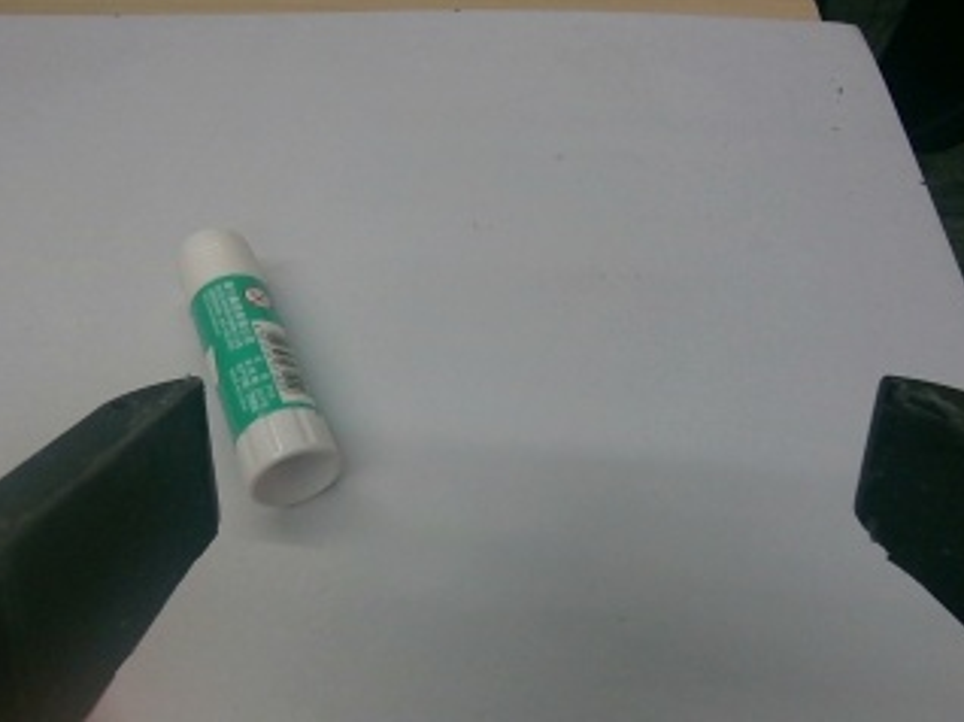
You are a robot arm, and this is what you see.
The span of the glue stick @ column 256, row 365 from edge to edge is 2.3 centimeters.
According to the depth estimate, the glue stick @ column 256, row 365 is 18.3 centimeters from the camera.
